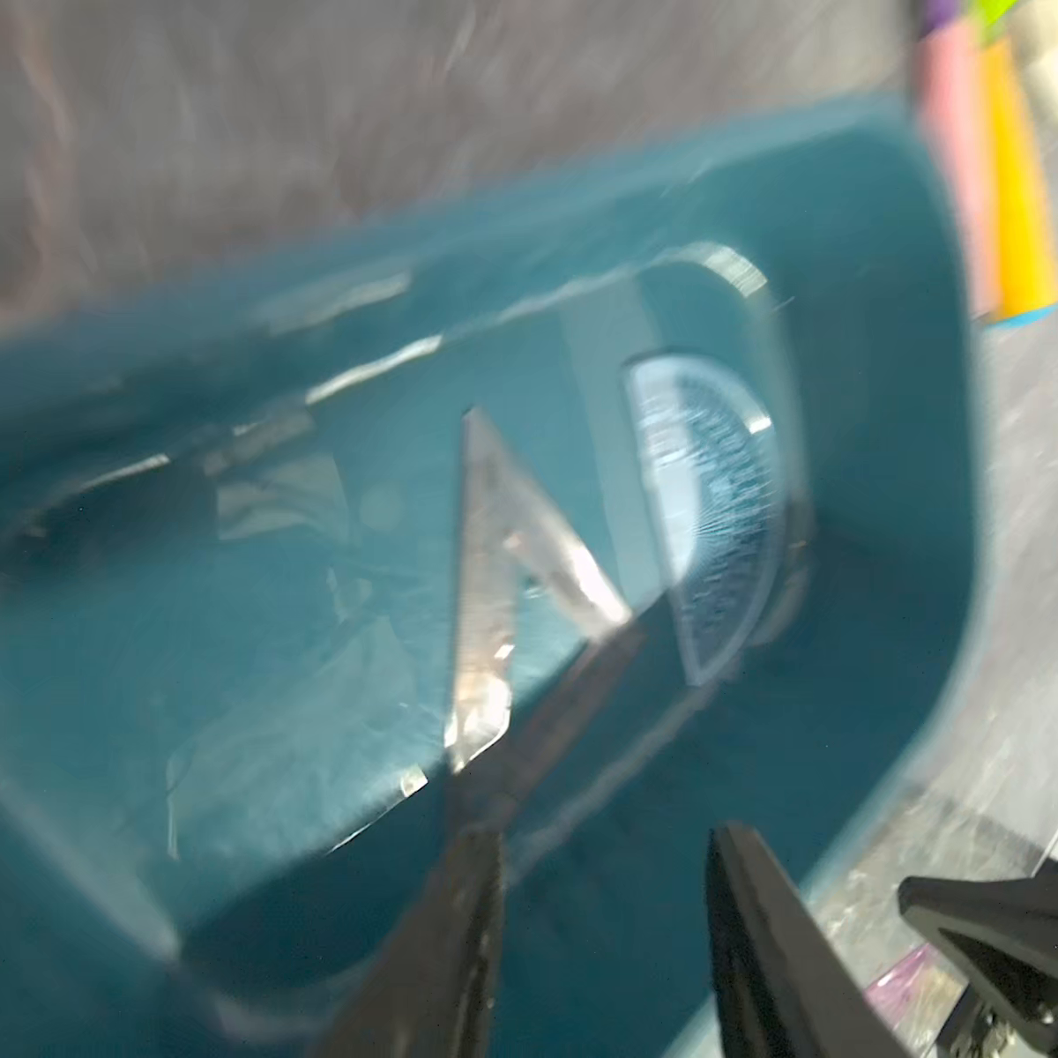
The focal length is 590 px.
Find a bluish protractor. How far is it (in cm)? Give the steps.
Pixel: (720, 512)
Endpoints: (689, 354), (745, 642)
Apparent span = √((745 - 689)² + (642 - 354)²) = 293 px
Real span ≈ 10.0 cm
Depth = focal length · real span / apparent span = 590 · 10.0 / 293 = 20.1 cm
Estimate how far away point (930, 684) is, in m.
0.183
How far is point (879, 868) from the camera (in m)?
0.320
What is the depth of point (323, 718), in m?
0.135
